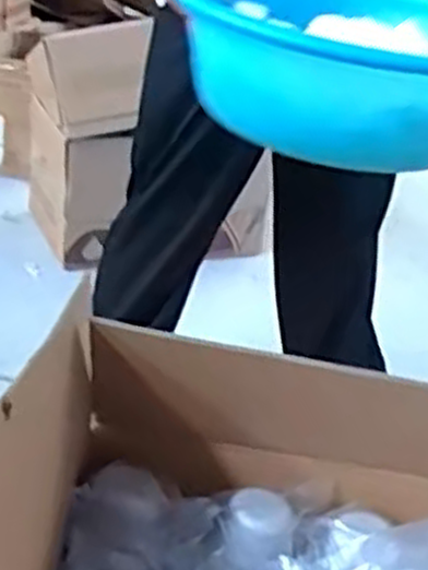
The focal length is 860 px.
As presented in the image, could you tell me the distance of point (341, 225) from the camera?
4.403 ft

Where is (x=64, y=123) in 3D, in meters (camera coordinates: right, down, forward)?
(-0.316, -0.341, 1.797)

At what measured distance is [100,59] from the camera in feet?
5.628

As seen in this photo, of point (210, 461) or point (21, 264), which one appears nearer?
point (210, 461)

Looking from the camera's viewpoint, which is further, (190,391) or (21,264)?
(21,264)

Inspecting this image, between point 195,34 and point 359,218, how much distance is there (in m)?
0.547

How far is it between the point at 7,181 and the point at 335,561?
1641mm

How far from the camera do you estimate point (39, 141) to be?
7.419 ft

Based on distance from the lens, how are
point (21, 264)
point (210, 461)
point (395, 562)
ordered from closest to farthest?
point (395, 562) → point (210, 461) → point (21, 264)

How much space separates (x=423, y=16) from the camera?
38.00 inches

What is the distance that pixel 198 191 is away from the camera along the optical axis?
1.177 meters

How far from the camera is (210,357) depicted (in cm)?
94.4

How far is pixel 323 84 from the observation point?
31.03 inches

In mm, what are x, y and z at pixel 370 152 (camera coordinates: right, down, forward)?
(144, -123, 808)

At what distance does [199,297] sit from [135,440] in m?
1.108

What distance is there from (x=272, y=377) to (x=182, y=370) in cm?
9.8

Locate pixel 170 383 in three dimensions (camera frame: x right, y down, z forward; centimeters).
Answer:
(-4.9, 11.0, 97.1)

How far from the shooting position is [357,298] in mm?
1448

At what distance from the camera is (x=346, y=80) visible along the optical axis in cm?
76.3

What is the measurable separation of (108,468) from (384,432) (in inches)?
12.69

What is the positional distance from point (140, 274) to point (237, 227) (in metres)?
0.804

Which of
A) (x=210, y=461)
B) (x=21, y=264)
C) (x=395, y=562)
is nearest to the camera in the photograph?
(x=395, y=562)
